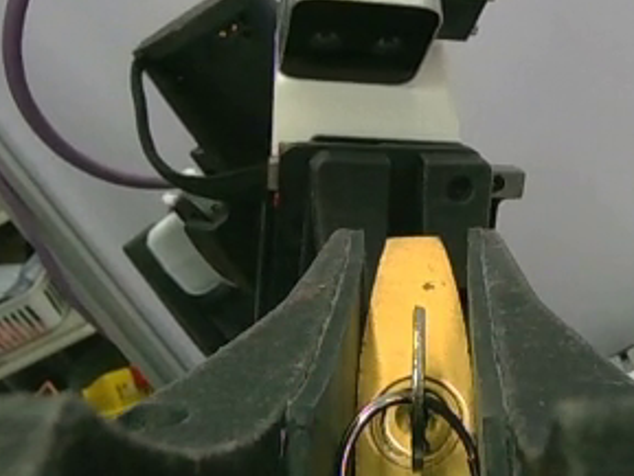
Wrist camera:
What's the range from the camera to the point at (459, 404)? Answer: It's about 109 millimeters away.
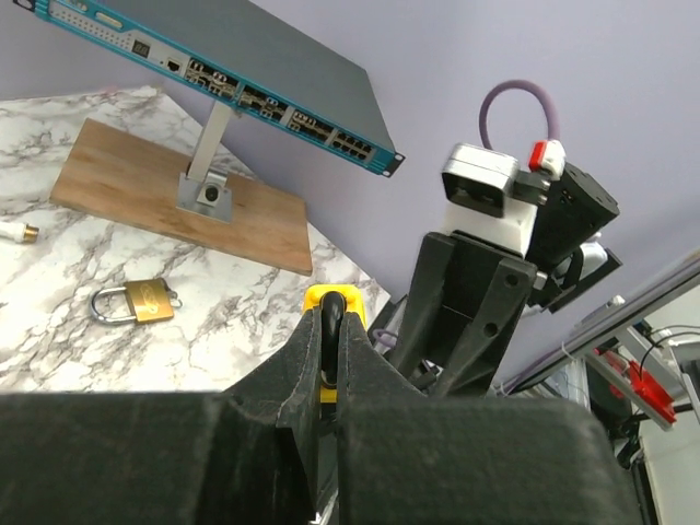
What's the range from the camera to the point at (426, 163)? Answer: It's about 831 millimeters away.
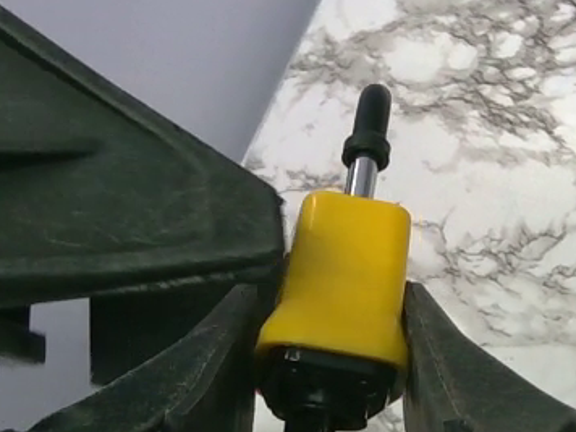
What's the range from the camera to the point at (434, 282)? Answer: It's about 429 millimeters away.
